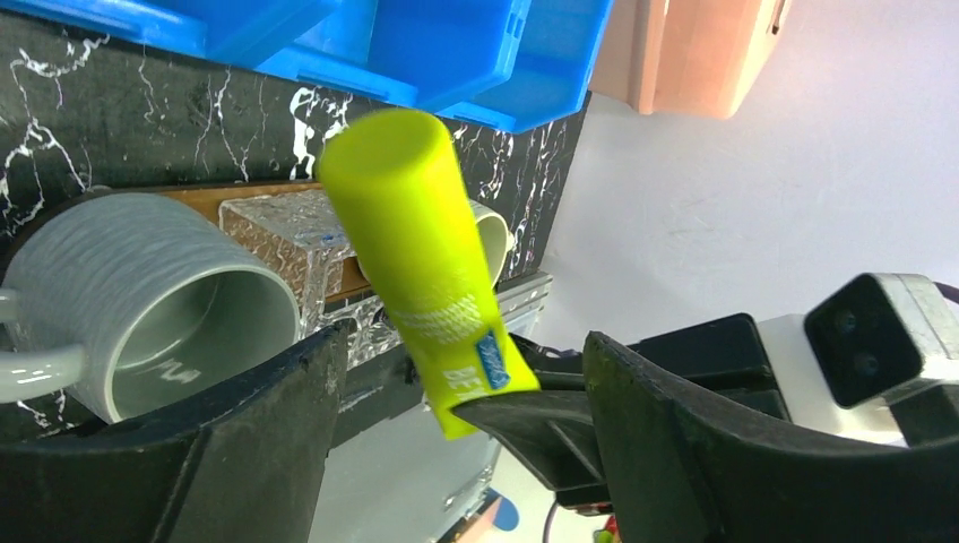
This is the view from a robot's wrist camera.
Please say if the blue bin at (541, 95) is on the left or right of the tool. Right
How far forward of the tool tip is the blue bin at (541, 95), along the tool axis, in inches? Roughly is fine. 13 inches
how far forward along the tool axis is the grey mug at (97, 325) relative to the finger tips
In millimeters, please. 20 millimeters
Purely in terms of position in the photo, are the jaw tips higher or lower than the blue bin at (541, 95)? Lower
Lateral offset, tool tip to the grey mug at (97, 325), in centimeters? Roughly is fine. 14 centimeters to the left
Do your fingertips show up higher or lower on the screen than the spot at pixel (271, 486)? Higher
